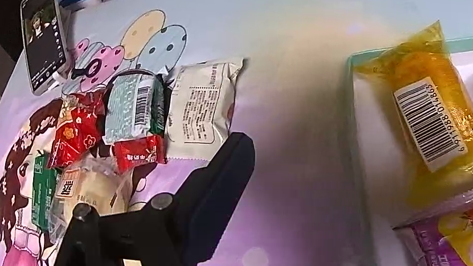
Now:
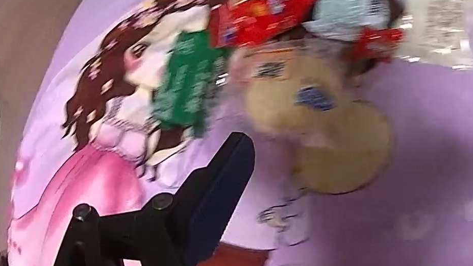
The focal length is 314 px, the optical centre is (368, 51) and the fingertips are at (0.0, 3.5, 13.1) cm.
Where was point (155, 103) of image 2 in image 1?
[32, 213]
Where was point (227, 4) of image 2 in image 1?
[56, 128]
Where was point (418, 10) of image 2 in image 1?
[177, 110]
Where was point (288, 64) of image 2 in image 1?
[73, 183]
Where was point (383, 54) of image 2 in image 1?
[148, 160]
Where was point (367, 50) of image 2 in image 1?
[129, 162]
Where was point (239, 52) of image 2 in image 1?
[60, 171]
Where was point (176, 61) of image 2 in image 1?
[36, 179]
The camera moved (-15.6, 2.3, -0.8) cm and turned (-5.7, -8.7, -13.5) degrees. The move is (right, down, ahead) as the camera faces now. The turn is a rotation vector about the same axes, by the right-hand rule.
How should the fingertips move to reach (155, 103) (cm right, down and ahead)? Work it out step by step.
Same point in image 1: (32, 213)
Lens distortion: too large to triangulate
Depth ≈ 18.5 cm
Right of the camera ≈ -15.3 cm
Down from the camera ≈ 3.8 cm
From the fingertips = (right, down, depth) − fingertips = (-15.3, 3.8, 18.5) − (0.0, 3.5, 13.1) = (-15.3, 0.3, 5.4) cm
Between the fingers? no
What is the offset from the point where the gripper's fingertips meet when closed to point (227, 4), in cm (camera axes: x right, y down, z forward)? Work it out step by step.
Same point in image 1: (56, 128)
Lens distortion: too large to triangulate
Depth ≈ 22.4 cm
Right of the camera ≈ -10.9 cm
Down from the camera ≈ -3.6 cm
From the fingertips = (right, down, depth) − fingertips = (-10.9, -3.6, 22.4) − (0.0, 3.5, 13.1) = (-10.9, -7.1, 9.3) cm
Between the fingers? no
